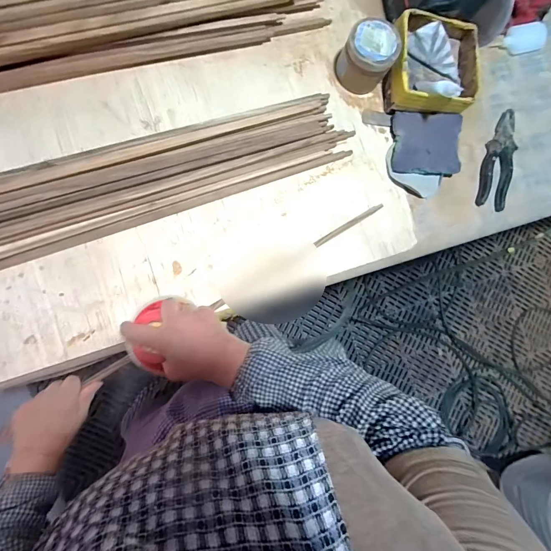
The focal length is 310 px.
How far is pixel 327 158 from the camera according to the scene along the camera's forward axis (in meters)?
0.532

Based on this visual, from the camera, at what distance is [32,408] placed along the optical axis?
0.417m

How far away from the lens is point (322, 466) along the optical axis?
203 millimetres

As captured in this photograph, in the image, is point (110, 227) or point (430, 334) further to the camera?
point (430, 334)

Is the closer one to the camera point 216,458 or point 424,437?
point 216,458

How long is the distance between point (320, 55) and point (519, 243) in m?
1.227

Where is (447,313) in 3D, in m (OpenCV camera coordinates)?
(0.704, 0.157, 1.286)

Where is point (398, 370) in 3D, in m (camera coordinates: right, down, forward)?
(0.496, 0.383, 1.271)

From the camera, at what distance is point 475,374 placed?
4.199 ft

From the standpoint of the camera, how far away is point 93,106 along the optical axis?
0.476m

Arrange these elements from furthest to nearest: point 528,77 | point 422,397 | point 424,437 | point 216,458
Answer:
point 422,397, point 528,77, point 424,437, point 216,458

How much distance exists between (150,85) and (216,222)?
0.238 metres

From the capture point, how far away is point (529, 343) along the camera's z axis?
1.290 meters

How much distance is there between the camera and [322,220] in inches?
20.80

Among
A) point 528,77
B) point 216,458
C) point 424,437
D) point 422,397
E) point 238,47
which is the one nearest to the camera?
point 216,458

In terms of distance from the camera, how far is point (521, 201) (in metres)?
0.578

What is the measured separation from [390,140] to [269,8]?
287 mm

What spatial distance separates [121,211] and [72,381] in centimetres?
25.5

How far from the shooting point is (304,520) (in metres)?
0.177

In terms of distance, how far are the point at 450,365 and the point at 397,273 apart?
430 millimetres

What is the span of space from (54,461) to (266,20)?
2.348 ft

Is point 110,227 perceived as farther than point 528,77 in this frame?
No

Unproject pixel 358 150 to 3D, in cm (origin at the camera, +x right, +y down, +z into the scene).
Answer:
(14.4, -21.7, 54.6)
